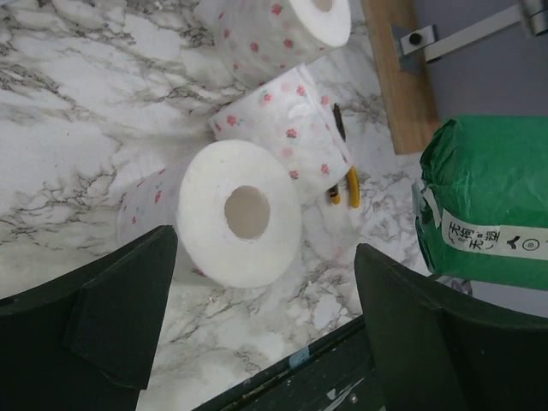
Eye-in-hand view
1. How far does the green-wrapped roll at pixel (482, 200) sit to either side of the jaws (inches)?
That's 4.7 in to the right.
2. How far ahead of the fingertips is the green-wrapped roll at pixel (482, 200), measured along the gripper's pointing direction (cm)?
3.8 cm in the pointing direction.
